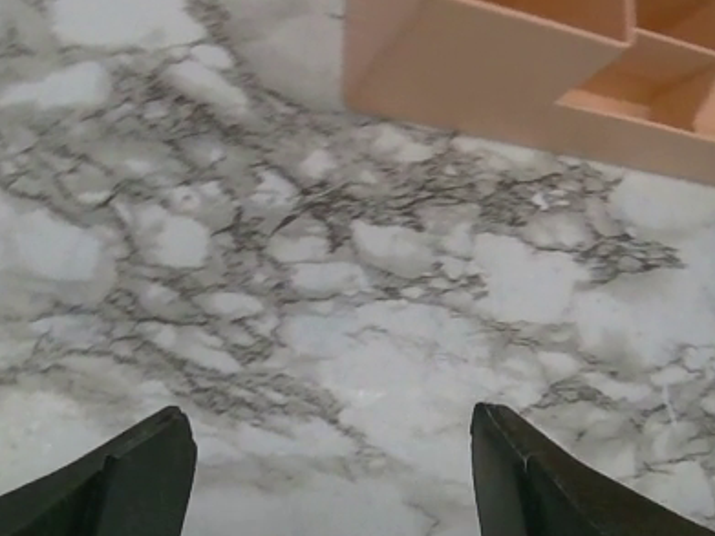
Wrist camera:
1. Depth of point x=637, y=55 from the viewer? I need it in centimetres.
Roughly 32.9 cm
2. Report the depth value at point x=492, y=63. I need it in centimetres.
Roughly 28.3 cm
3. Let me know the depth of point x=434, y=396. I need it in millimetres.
Roughly 305 mm
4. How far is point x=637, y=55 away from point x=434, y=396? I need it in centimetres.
Roughly 17.8 cm
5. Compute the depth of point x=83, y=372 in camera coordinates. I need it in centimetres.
Roughly 25.8 cm
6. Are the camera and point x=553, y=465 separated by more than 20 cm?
Nope
